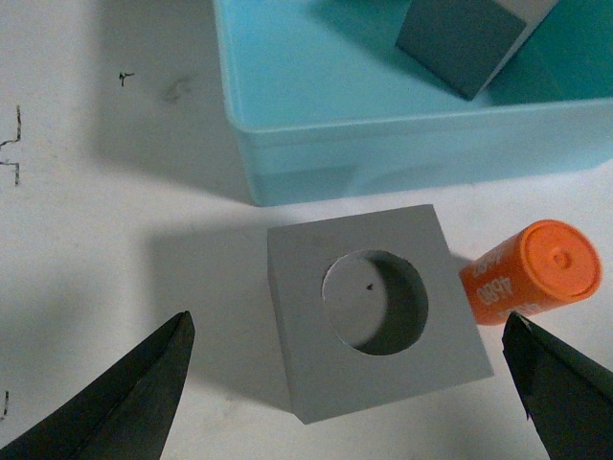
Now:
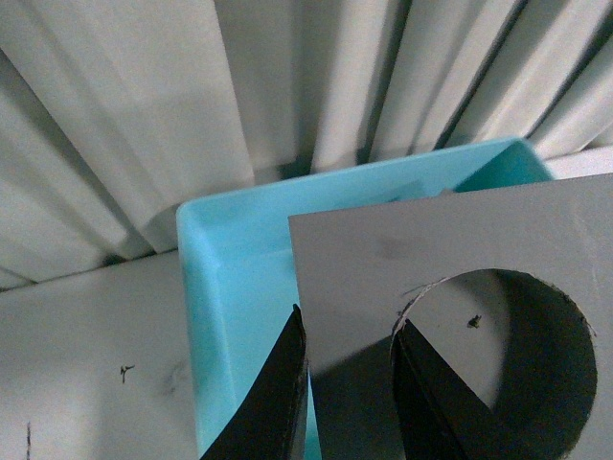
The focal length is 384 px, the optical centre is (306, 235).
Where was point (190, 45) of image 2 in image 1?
out of view
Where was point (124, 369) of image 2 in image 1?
[123, 75]
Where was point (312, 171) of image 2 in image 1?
out of view
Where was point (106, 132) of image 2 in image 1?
out of view
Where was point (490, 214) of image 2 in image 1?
moved
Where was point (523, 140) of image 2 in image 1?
out of view
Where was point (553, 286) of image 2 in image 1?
moved
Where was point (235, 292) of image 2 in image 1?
[248, 25]
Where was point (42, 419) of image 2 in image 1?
[33, 103]
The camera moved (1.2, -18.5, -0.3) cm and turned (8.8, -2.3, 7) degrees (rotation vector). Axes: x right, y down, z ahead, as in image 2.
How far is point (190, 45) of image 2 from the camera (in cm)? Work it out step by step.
Same point in image 1: out of view, so can't triangulate
Depth ≈ 20.4 cm
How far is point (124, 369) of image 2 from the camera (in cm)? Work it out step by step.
Same point in image 1: (123, 75)
Lens distortion: small
Without the rotation = (123, 75) rotated by (-8.8, 2.3, -7) degrees = (136, 163)
Shift in y = 163 − 369 = -206 px
Pixels from centre = 163 − 235 = -72 px
Depth = (focal length × move down − pixels from centre × move ahead) / shift = (384 × (-18.5) − (-72) × (-0.3)) / (-206) = (-7104 − 21.6) / (-206) = -7125.6 / (-206) = 34.6 cm
